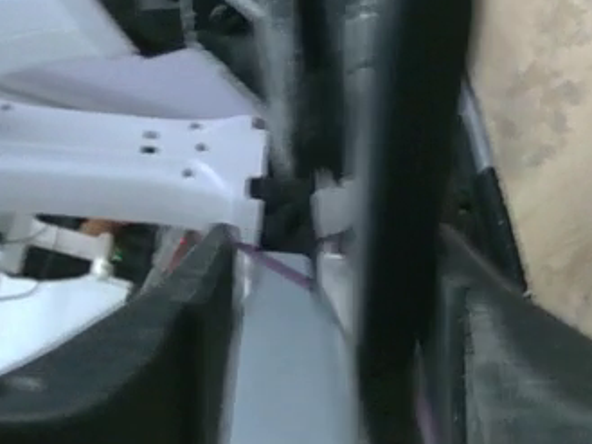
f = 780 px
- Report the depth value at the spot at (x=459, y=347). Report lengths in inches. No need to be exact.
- around 4in
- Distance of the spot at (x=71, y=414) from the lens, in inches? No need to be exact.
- around 2in
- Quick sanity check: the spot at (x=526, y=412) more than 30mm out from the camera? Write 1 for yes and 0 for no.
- 1
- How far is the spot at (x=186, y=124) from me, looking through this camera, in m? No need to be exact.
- around 0.46m
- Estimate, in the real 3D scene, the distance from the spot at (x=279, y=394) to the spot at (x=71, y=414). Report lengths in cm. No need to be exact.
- around 73cm
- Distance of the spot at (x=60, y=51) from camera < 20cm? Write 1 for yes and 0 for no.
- 0
